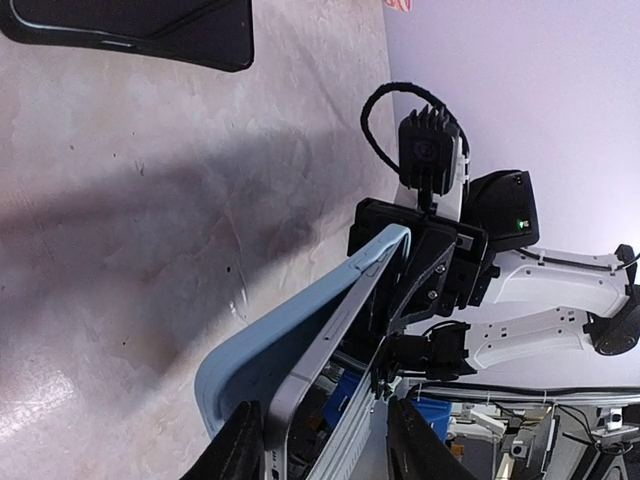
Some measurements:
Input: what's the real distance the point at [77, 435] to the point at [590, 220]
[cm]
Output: 78.6 cm
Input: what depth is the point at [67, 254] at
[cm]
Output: 10.9 cm
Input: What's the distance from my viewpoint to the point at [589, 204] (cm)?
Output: 55.0 cm
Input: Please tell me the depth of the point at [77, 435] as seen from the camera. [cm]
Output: 10.4 cm
